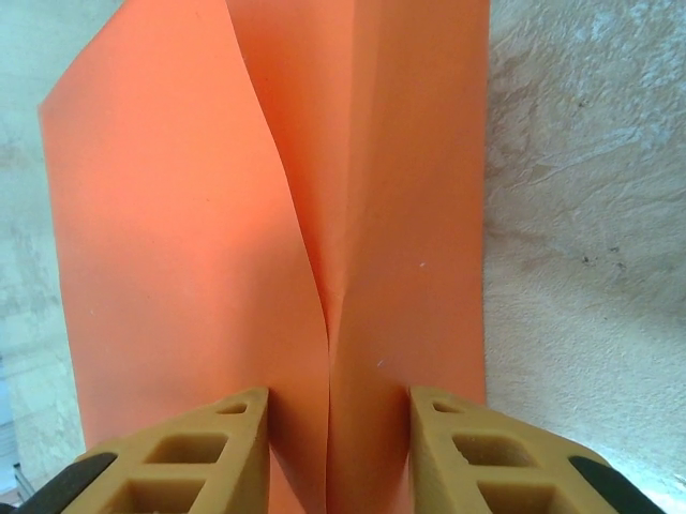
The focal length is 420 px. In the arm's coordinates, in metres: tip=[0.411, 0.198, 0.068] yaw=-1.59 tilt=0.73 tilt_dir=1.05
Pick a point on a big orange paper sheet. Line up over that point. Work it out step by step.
Big orange paper sheet: pixel (265, 165)
Where the gripper would land: (343, 406)
Gap right in the picture ≈ -0.018 m
Gap up in the picture ≈ 0.053 m
Picture right, in the arm's axes = (cos(yaw), sin(yaw)) = (cos(-1.59), sin(-1.59)) = (-0.019, -1.000)
Picture up, in the arm's axes = (-sin(yaw), cos(yaw)) = (1.000, -0.019)
Move = gap right · picture right + gap up · picture up = -0.018 · (-0.019, -1.000) + 0.053 · (1.000, -0.019) = (0.053, 0.017) m
Goal = tip + move = (0.411, 0.198) + (0.053, 0.017) = (0.464, 0.215) m
Distance to move = √(0.053² + 0.017²) = 0.056 m
Lined up before moving (within 0.02 m)? 0.056 ≥ 0.02, so no
